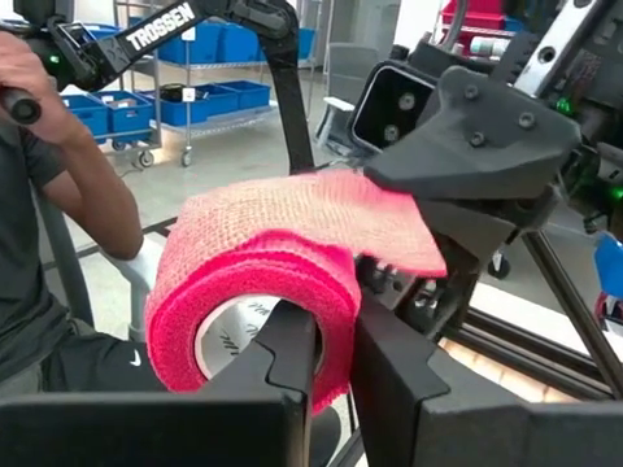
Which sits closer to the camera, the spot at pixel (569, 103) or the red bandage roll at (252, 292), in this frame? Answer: The red bandage roll at (252, 292).
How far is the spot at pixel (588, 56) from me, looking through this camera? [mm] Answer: 166 millimetres.
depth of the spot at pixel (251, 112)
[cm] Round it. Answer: 414 centimetres.
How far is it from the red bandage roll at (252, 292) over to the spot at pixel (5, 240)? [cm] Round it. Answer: 57 centimetres.
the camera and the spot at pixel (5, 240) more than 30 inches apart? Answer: Nope.
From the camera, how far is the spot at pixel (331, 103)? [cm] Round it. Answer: 271 centimetres.
